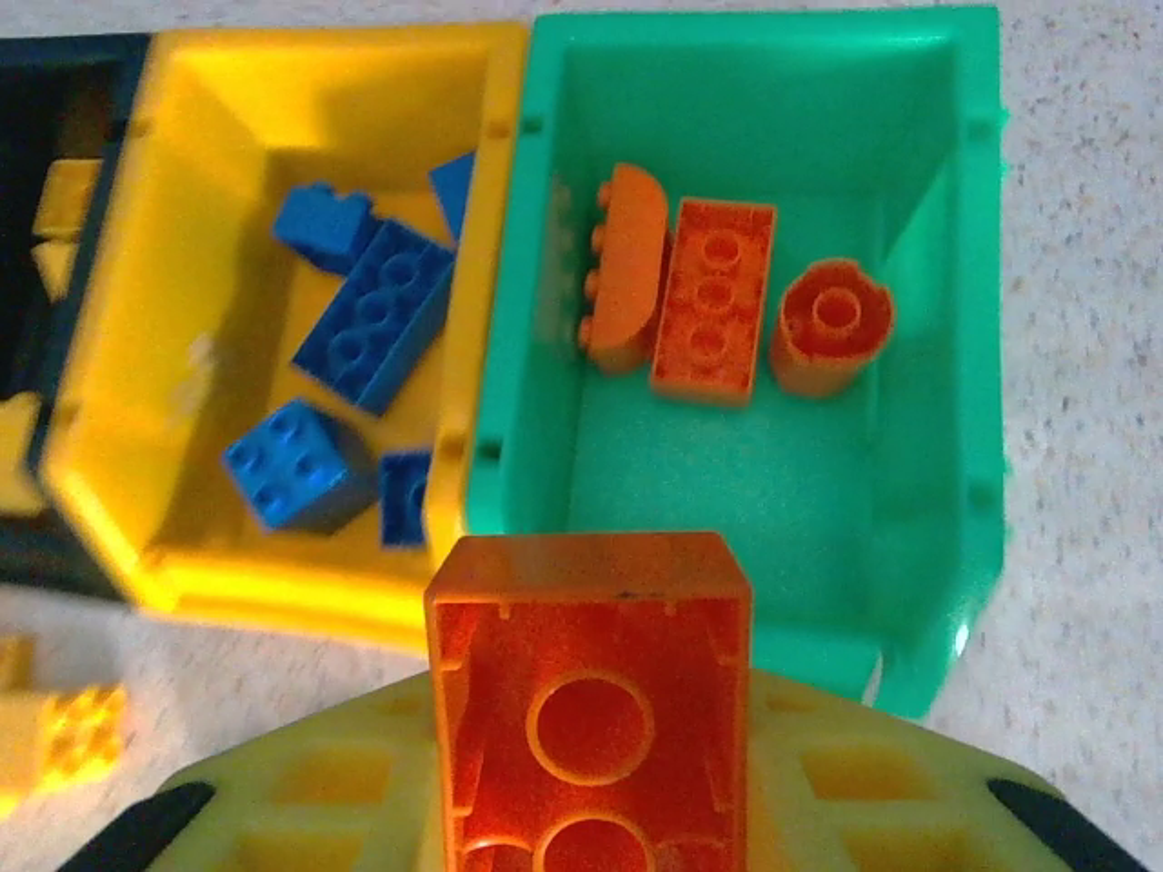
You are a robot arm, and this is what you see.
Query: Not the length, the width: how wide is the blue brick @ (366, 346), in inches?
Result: 1.4 inches
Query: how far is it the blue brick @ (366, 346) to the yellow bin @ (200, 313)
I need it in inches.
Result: 2.1 inches
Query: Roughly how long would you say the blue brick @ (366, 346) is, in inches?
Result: 2.4 inches
